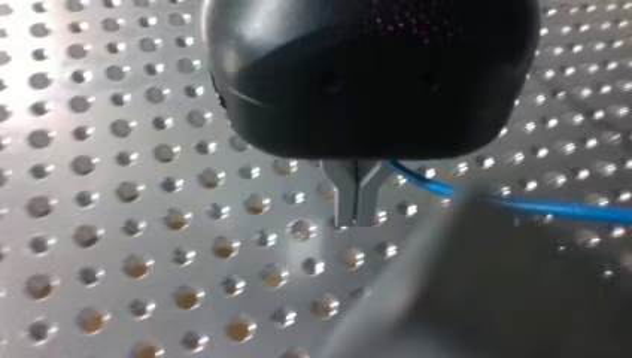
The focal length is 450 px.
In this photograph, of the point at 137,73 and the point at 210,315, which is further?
the point at 137,73

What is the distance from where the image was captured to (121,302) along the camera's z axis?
0.474 ft

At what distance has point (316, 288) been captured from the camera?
6.18 inches

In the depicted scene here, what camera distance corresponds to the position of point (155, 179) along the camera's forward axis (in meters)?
0.167

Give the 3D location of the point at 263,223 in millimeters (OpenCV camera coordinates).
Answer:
(-21, 11, 165)

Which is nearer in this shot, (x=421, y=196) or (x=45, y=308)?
(x=45, y=308)

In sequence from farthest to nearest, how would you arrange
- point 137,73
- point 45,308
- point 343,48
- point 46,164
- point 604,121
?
point 604,121
point 137,73
point 46,164
point 45,308
point 343,48

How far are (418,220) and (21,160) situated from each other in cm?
14.7

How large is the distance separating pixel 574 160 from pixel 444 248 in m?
0.082

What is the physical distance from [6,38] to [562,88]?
25.3 cm

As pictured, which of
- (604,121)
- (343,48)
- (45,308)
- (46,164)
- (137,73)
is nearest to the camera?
(343,48)

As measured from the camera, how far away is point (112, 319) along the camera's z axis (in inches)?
5.57

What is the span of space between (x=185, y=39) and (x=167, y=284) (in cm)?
11.2

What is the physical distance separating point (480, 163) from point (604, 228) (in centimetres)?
5.7

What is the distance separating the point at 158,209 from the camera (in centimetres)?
16.1

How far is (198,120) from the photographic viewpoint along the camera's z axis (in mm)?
182

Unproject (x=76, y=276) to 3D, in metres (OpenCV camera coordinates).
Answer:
(-0.079, 0.027, 0.146)

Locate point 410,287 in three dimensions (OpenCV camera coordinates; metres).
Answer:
(0.032, 0.034, 0.163)

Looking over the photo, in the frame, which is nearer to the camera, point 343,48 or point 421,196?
point 343,48

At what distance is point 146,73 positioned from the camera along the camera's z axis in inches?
7.45

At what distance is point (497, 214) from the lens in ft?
0.604

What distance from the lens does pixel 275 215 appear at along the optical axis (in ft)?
0.550

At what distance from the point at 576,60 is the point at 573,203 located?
0.297ft
